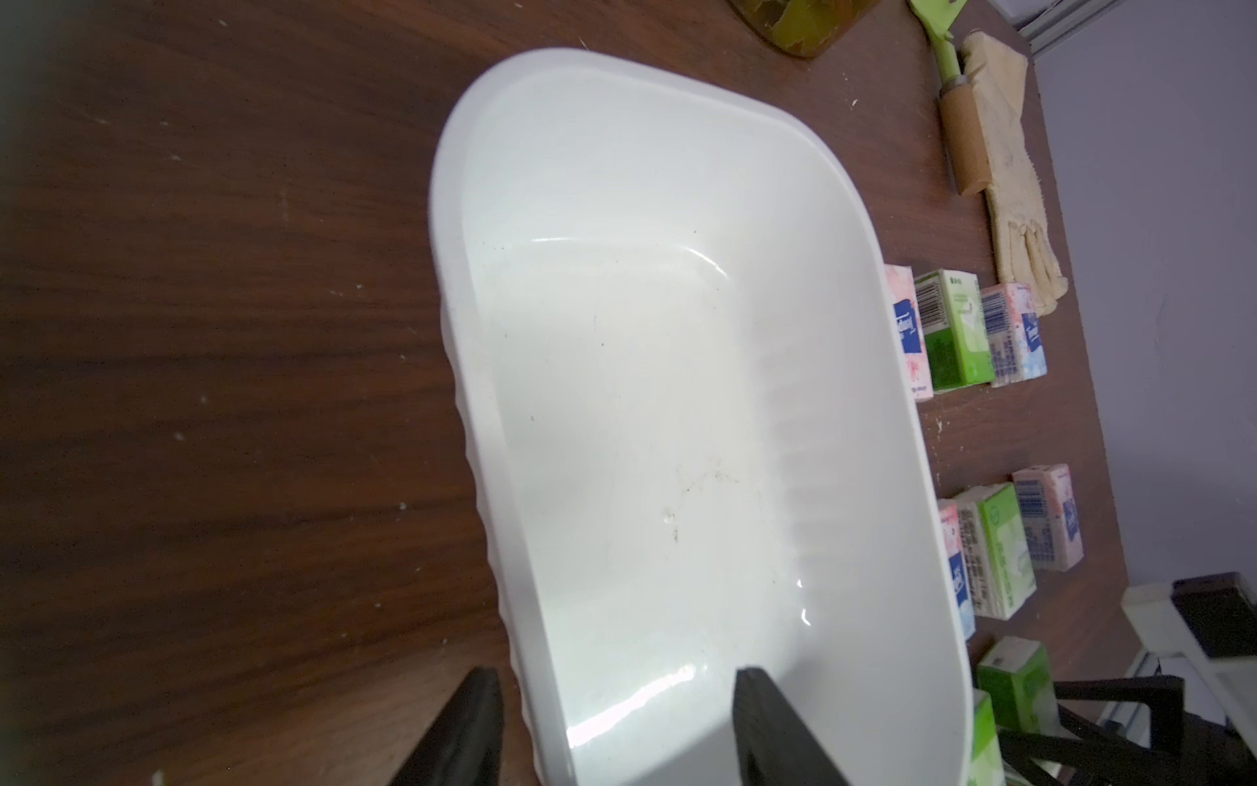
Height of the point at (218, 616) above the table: 0.0 cm
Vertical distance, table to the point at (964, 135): 1.5 cm
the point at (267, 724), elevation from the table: 0.0 cm
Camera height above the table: 15.4 cm
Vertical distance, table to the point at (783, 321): 2.5 cm
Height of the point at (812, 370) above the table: 3.4 cm
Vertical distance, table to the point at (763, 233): 3.4 cm
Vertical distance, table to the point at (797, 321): 3.2 cm
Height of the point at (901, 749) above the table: 5.3 cm
